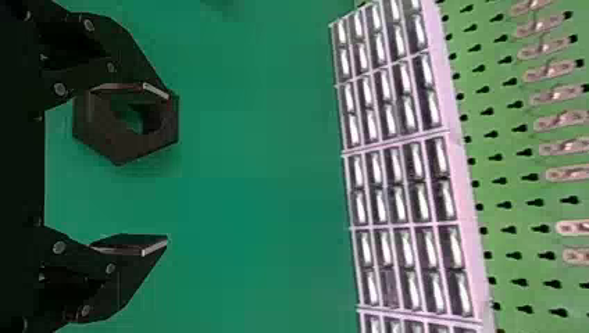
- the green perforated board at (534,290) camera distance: 56.4 centimeters
